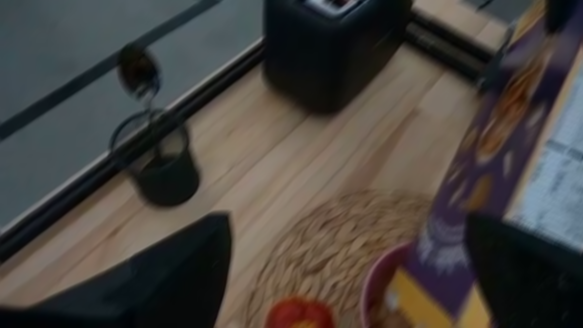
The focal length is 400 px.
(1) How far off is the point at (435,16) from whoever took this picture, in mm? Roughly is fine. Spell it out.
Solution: seven hundred forty millimetres
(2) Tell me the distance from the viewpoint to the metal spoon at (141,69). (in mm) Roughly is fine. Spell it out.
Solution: four hundred fifty-six millimetres
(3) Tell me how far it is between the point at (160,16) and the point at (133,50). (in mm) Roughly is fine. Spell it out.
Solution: one thousand six hundred three millimetres
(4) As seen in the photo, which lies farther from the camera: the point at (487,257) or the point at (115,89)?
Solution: the point at (115,89)
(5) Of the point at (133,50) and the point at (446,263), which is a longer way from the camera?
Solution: the point at (133,50)
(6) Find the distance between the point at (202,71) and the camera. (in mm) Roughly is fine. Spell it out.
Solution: one thousand seven hundred twenty-six millimetres
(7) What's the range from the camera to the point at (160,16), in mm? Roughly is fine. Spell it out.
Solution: one thousand eight hundred eighty-six millimetres
